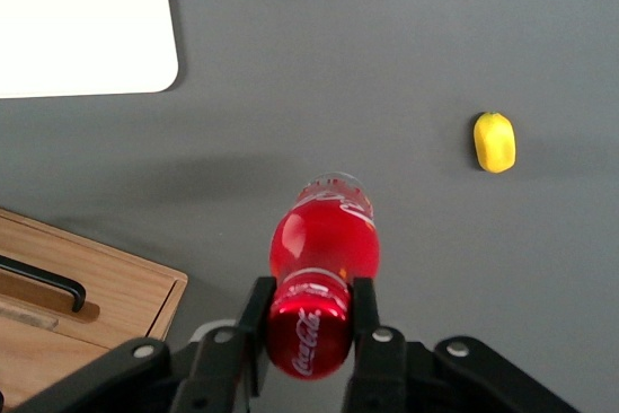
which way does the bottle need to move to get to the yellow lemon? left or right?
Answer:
Right
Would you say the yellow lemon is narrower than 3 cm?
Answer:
No
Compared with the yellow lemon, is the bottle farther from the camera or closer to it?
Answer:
Closer
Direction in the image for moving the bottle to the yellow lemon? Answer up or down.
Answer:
Up
